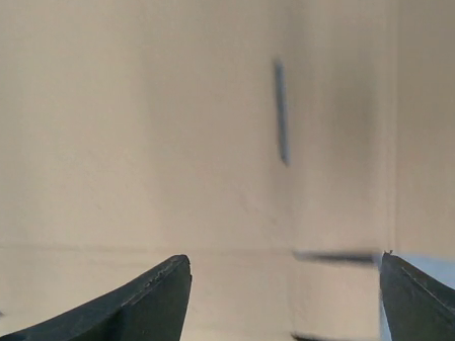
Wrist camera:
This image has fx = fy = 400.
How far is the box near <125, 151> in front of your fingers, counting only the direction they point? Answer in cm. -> 12
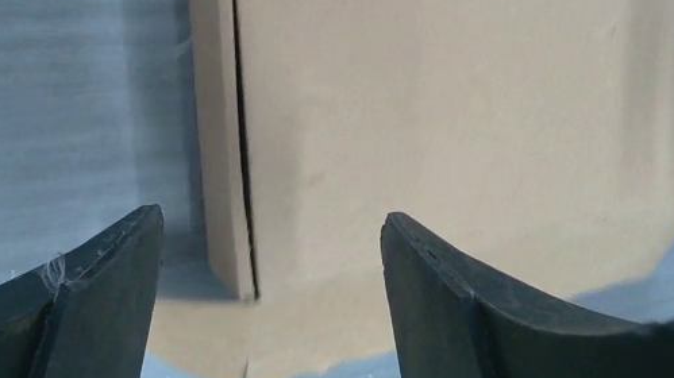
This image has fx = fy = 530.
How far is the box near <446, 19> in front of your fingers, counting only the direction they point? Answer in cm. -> 10
